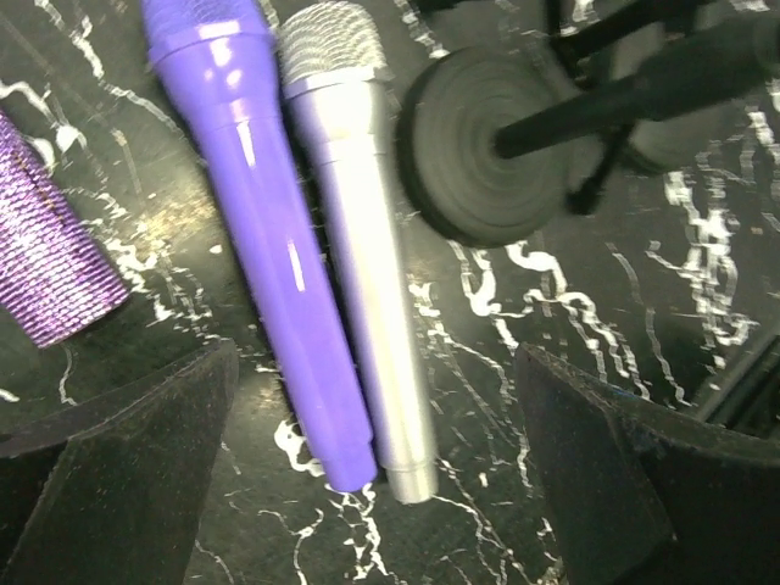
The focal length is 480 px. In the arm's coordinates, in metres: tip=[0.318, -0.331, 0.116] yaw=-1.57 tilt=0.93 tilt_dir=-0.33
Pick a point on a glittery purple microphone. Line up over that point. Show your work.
Glittery purple microphone: pixel (61, 285)
Spot straight below the gripper: (315, 336)
Gap right in the picture ≈ -0.095 m
Gap up in the picture ≈ 0.021 m
Picture right, in the arm's axes = (cos(yaw), sin(yaw)) = (cos(-1.57), sin(-1.57)) = (0.001, -1.000)
Picture up, in the arm's axes = (-sin(yaw), cos(yaw)) = (1.000, 0.001)
Move = gap right × picture right + gap up × picture up = -0.095 × (0.001, -1.000) + 0.021 × (1.000, 0.001) = (0.021, 0.095) m
Target = tip + move = (0.318, -0.331) + (0.021, 0.095) = (0.339, -0.236) m
Length of the move = √(0.021² + 0.095²) = 0.097 m
Lined up already (within 0.02 m)? 0.097 ≥ 0.02, so no
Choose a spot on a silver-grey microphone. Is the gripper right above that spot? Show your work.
Silver-grey microphone: pixel (334, 70)
Spot straight below the gripper: (315, 336)
Gap right in the picture ≈ 0.001 m
Gap up in the picture ≈ 0.109 m
Picture right, in the arm's axes = (cos(yaw), sin(yaw)) = (cos(-1.57), sin(-1.57)) = (0.001, -1.000)
Picture up, in the arm's axes = (-sin(yaw), cos(yaw)) = (1.000, 0.001)
Move = gap right × picture right + gap up × picture up = 0.001 × (0.001, -1.000) + 0.109 × (1.000, 0.001) = (0.109, -0.001) m
Target = tip + move = (0.318, -0.331) + (0.109, -0.001) = (0.427, -0.332) m
Length of the move = √(0.109² + (-0.001)²) = 0.109 m
Lined up (within 0.02 m)? 0.109 ≥ 0.02, so no
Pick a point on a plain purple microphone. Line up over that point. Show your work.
Plain purple microphone: pixel (210, 45)
Spot straight below the gripper: (315, 336)
Gap right in the picture ≈ -0.046 m
Gap up in the picture ≈ 0.109 m
Picture right, in the arm's axes = (cos(yaw), sin(yaw)) = (cos(-1.57), sin(-1.57)) = (0.001, -1.000)
Picture up, in the arm's axes = (-sin(yaw), cos(yaw)) = (1.000, 0.001)
Move = gap right × picture right + gap up × picture up = -0.046 × (0.001, -1.000) + 0.109 × (1.000, 0.001) = (0.109, 0.046) m
Target = tip + move = (0.318, -0.331) + (0.109, 0.046) = (0.427, -0.285) m
Length of the move = √(0.109² + 0.046²) = 0.118 m
Lined up already (within 0.02 m)? 0.118 ≥ 0.02, so no
